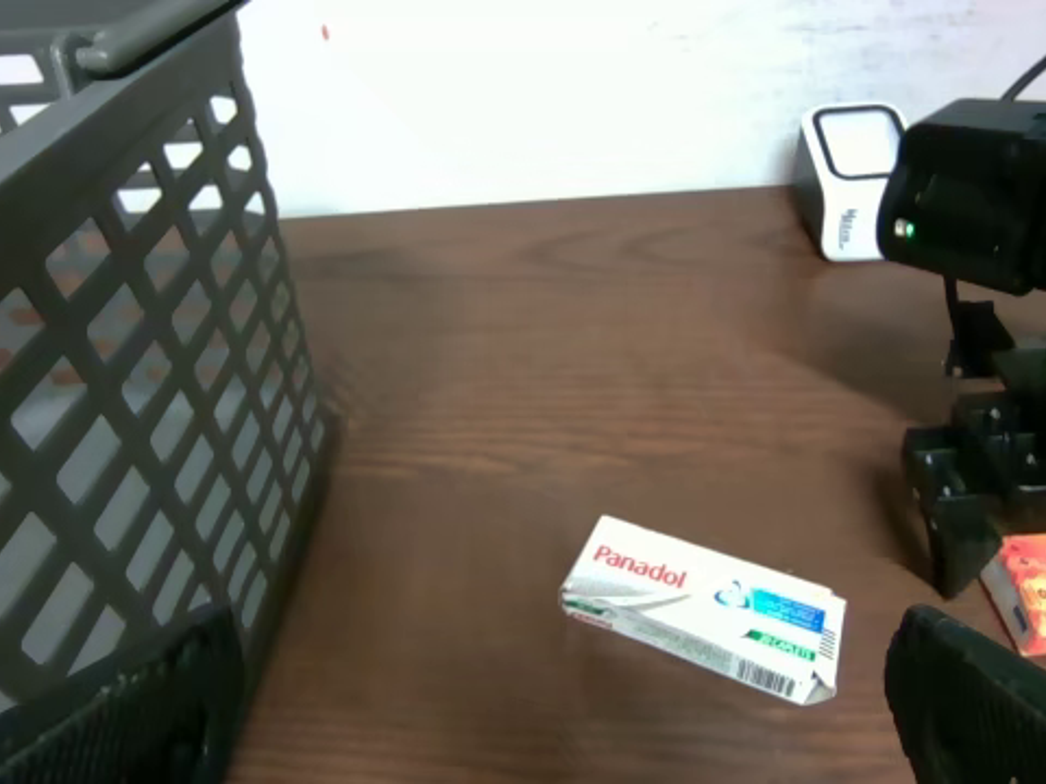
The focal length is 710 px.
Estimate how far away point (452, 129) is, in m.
0.63
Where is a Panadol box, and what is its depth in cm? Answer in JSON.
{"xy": [748, 621], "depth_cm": 32.7}
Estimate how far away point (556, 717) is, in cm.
32.5
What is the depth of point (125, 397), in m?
0.23
